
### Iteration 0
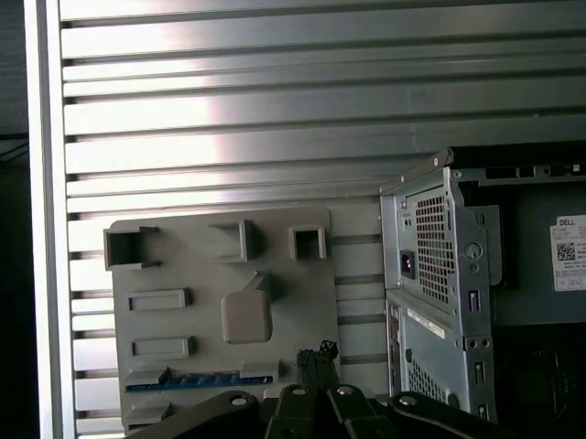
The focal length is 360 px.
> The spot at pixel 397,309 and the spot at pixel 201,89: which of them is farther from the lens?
The spot at pixel 201,89
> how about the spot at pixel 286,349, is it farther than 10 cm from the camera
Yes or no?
Yes

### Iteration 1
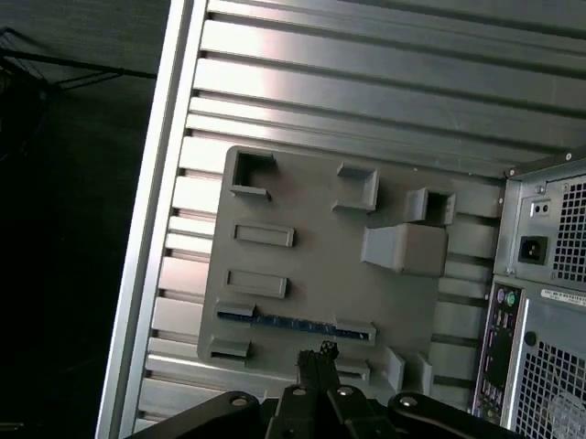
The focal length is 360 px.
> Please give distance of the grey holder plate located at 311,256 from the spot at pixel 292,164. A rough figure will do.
About 9 cm
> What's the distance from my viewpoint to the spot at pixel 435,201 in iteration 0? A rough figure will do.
About 25 cm
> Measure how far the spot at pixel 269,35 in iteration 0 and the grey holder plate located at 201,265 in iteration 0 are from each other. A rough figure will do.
About 24 cm
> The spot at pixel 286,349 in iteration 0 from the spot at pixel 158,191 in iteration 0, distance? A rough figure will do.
About 20 cm
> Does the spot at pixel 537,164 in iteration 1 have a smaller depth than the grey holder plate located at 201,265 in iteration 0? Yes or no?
Yes
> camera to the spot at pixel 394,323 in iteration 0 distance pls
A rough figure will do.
About 33 cm
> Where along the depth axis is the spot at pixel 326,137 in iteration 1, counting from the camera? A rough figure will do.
About 36 cm
